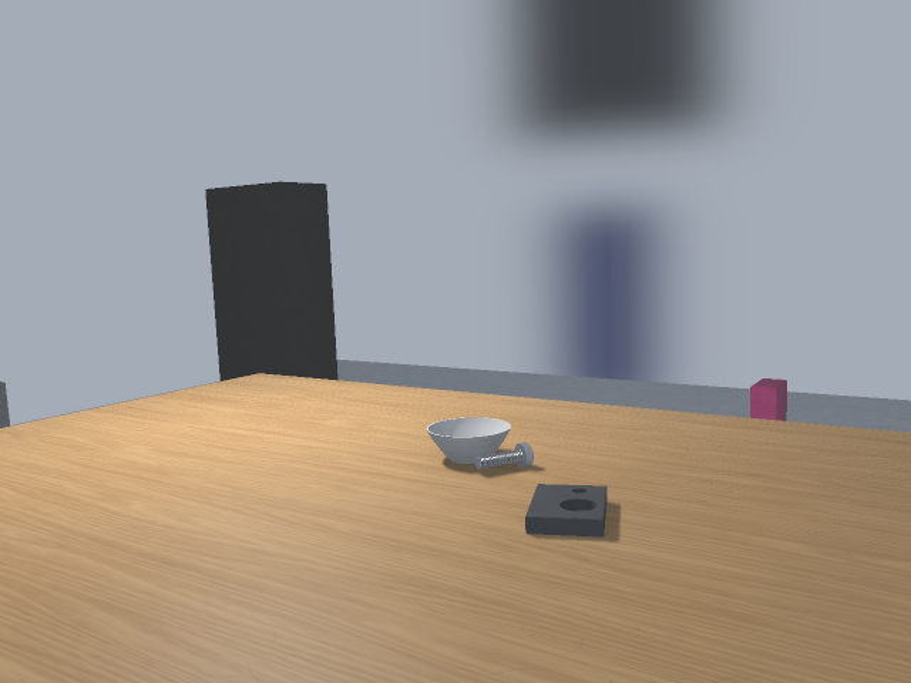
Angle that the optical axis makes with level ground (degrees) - 7 deg
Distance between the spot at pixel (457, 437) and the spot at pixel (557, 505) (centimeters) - 16.7 centimeters
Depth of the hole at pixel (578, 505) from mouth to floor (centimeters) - 0.7 centimeters
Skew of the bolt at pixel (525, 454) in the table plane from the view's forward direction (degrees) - 65 deg
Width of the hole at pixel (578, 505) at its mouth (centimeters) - 2.8 centimeters
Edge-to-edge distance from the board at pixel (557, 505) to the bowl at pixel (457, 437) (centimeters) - 10.3 centimeters
